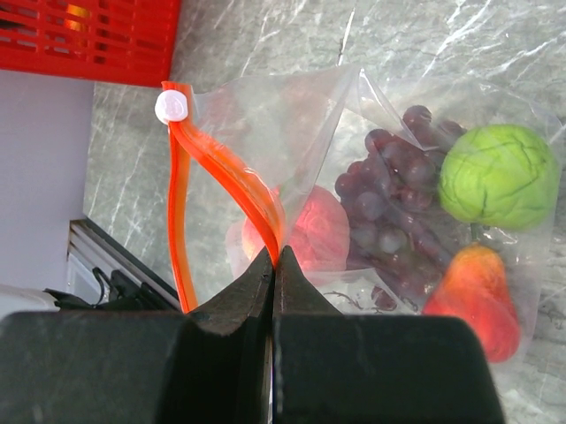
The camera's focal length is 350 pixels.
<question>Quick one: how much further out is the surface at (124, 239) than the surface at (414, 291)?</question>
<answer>31.5cm more distance.</answer>
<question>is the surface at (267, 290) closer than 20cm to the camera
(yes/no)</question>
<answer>Yes</answer>
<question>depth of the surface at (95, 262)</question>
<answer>Somewhere near 66.1cm.</answer>
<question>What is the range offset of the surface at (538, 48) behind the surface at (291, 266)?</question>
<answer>It's 12.1cm deeper.</answer>
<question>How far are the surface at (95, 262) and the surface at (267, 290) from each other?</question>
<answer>That's roughly 67.7cm.</answer>
